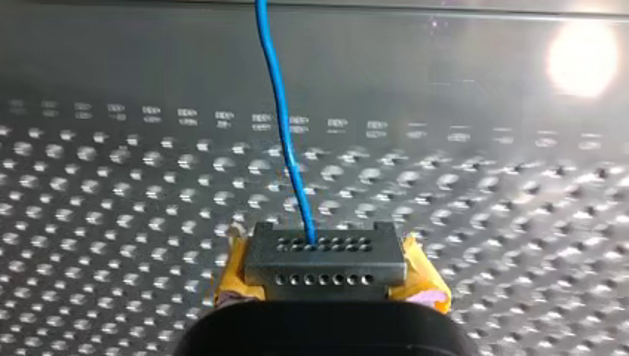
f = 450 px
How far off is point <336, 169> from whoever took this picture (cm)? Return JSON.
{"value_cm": 23.5}

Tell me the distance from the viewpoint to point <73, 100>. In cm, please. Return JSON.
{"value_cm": 24.3}

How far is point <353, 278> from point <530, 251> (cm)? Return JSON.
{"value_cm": 15.8}

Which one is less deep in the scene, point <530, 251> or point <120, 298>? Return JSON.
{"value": "point <530, 251>"}

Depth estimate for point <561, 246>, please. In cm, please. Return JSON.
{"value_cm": 23.2}

